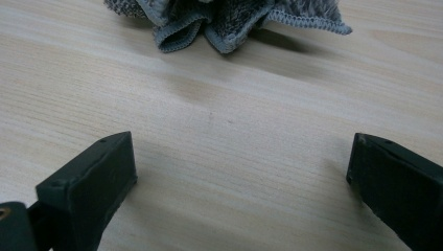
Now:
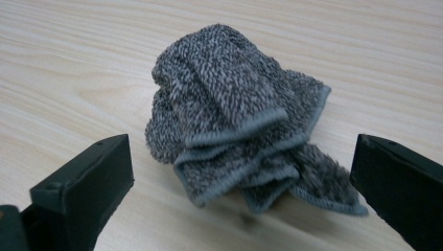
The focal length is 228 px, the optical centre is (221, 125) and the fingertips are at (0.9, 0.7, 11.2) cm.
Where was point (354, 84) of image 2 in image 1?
out of view
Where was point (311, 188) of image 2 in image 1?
[289, 6]
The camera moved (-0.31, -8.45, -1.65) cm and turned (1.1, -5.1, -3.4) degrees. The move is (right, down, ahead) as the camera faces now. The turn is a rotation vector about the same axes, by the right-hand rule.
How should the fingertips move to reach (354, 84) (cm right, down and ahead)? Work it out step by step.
Same point in image 1: out of view, so can't triangulate
Estimated depth ≈ 18.2 cm
Right of the camera ≈ 10.8 cm
Down from the camera ≈ -3.3 cm
Offset = (right, down, depth) - fingertips = (10.8, -3.3, 18.2) - (0.9, 0.7, 11.2) = (9.9, -4.0, 7.0) cm
Between the fingers? no
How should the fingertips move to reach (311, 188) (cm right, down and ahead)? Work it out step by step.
Same point in image 1: (289, 6)
Lens distortion: small
With the camera's turn undone = (289, 6) rotated by (-1.1, 5.1, 3.4) degrees = (318, 13)
Disparity in y = 13 - 188 = -175 px
Pixels from centre = 13 - 125 = -112 px
Depth = (focal length · move down - pixels from centre · move ahead) / disparity = (228 · (-8.45) - (-112) · (-1.65)) / (-175) = (-1926.6 - 184.8) / (-175) = -2111.4 / (-175) = 12.1 cm
Right of the camera = (x - centre x) · depth / focal length = (311 - 221) · 12.1 / 228 = 4.8 cm
Down from the camera = (y - centre y) · depth / focal length = (188 - 125) · 12.1 / 228 = 3.3 cm
Offset = (right, down, depth) - fingertips = (4.8, 3.3, 12.1) - (0.9, 0.7, 11.2) = (3.9, 2.6, 0.9) cm
Between the fingers? no
